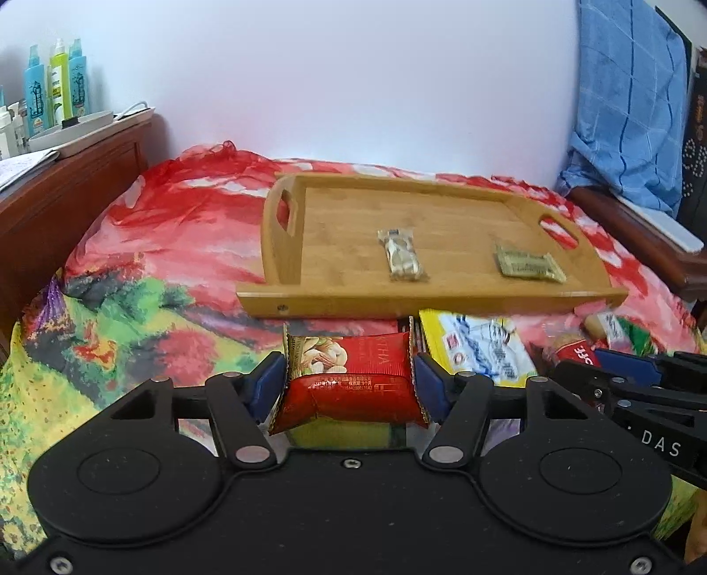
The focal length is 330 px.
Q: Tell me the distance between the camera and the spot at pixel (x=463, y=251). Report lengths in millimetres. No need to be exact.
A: 321 mm.
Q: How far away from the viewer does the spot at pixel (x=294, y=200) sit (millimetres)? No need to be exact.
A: 357 mm.
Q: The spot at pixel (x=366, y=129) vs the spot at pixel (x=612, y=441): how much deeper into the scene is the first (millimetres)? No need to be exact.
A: 580 mm.
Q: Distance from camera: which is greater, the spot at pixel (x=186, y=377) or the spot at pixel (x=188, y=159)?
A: The spot at pixel (x=188, y=159).
